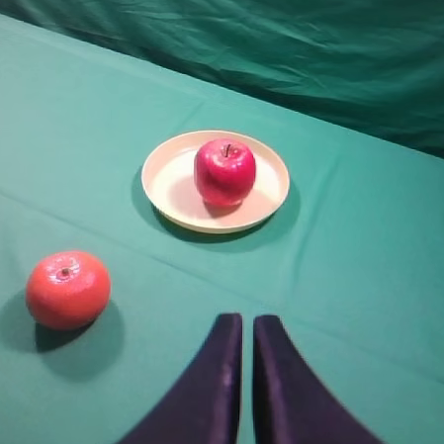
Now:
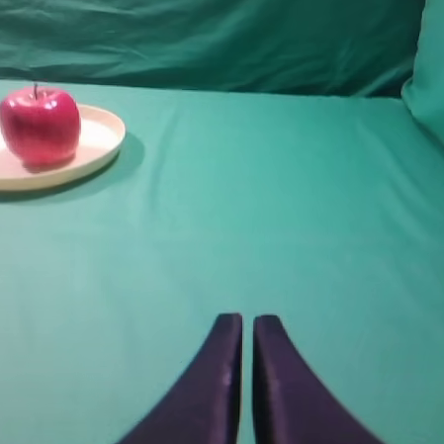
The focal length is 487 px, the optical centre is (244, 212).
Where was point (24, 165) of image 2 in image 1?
[204, 202]
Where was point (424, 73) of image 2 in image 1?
out of view
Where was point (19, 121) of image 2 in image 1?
[210, 176]
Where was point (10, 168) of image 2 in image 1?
[193, 201]
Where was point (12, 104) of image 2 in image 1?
[208, 159]
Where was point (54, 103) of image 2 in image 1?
[239, 164]
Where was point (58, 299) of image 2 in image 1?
hidden
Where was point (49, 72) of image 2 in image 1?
[236, 77]
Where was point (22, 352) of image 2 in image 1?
hidden
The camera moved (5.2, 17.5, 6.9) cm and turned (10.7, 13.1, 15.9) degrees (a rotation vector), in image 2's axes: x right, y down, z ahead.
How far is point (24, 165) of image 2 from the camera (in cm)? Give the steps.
In image 1: (204, 202)
Lens distortion: small
With the camera's turn undone = (204, 202) rotated by (-10.7, -13.1, -15.9) degrees = (99, 323)
Disparity in y = 323 − 165 = 158 px
Pixels from centre = 323 − 212 = 111 px
Depth = (focal length × move down − pixels from centre × move ahead) / disparity = (487 × 17.5 − 111 × 6.9) / 158 = (8522.5 − 765.9) / 158 = 7756.6 / 158 = 49.1 cm
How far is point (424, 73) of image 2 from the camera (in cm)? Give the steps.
In image 1: out of view, so can't triangulate
Depth by eye ≈ 62.3 cm
